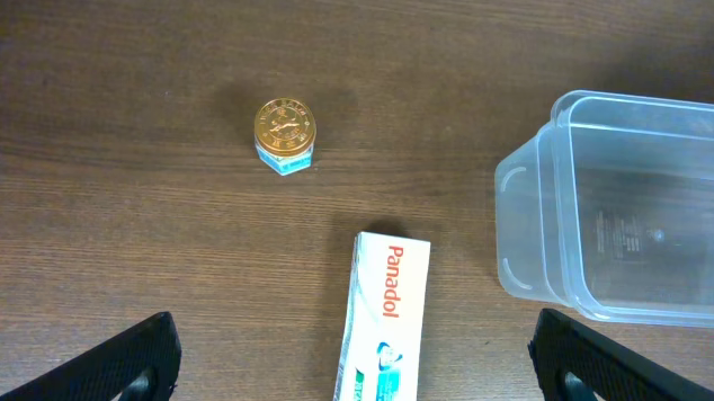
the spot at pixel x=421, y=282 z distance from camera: 9.8 inches
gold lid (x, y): x=284, y=132
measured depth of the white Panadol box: 9.5 inches
